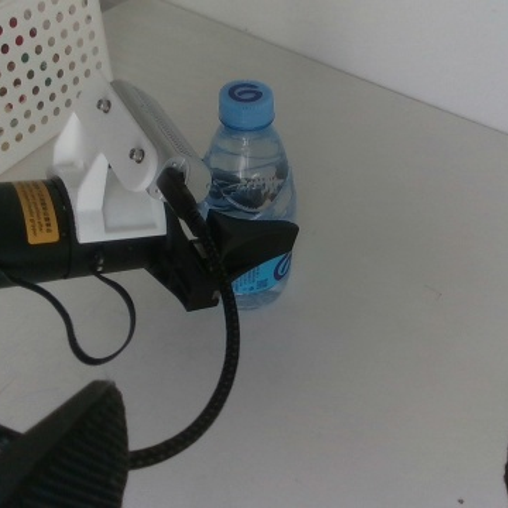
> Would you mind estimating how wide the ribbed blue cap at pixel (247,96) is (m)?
0.030 meters
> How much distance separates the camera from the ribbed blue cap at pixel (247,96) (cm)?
35.9 centimeters
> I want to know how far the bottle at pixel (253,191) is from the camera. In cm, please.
37.4 centimeters
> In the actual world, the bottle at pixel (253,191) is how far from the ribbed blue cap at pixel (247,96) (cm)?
5.4 centimeters
